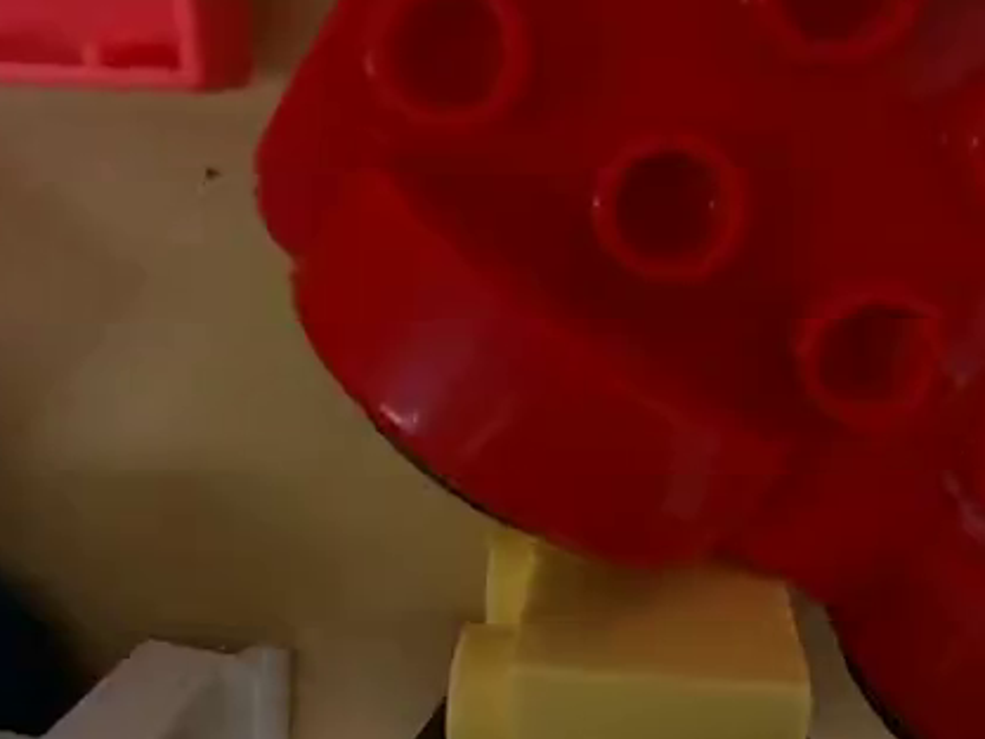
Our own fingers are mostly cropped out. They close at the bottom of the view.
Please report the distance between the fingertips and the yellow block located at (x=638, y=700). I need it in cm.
roughly 3.9 cm

